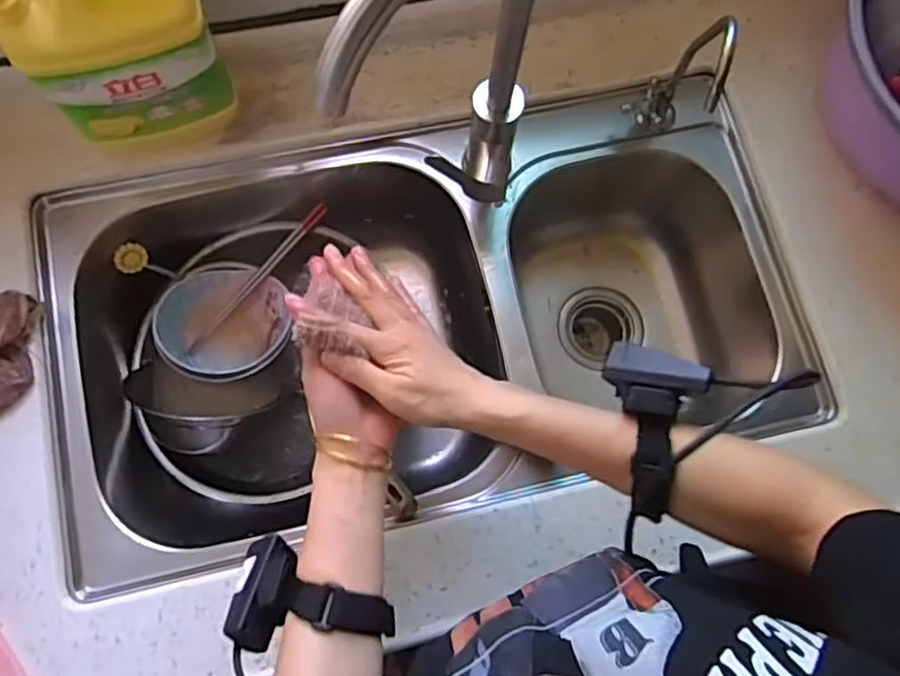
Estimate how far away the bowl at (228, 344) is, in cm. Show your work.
Endpoints: (151, 325), (290, 325)
True span: about 15.9 cm
Span in pixels = 290 - 151 = 139 px
Focal length: about 670 px
Depth = focal length * true span / span in pixels = 670 * 15.9 / 139 = 76.6 cm
